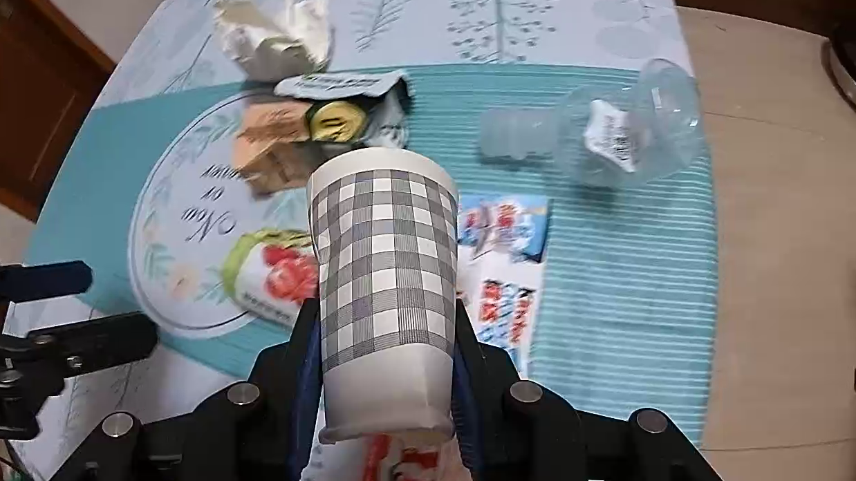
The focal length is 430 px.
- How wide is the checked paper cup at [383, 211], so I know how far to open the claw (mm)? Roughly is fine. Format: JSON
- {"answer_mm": 35}
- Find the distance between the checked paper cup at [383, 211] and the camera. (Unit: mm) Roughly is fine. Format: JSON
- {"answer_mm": 115}
